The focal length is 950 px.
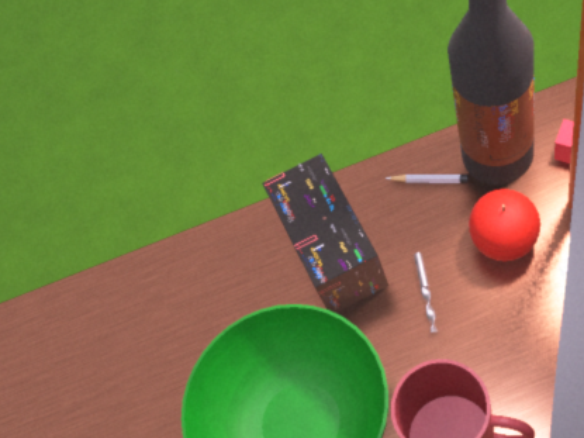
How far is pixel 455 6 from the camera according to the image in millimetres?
2094

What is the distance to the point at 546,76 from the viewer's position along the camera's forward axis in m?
1.96

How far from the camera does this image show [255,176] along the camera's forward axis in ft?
6.61

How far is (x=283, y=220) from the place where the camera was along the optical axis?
0.92 m

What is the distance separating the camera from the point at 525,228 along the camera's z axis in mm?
877

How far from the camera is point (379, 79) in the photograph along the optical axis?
2.05 m

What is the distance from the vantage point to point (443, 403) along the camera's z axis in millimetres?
875

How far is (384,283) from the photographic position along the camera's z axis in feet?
3.07

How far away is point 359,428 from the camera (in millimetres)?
874
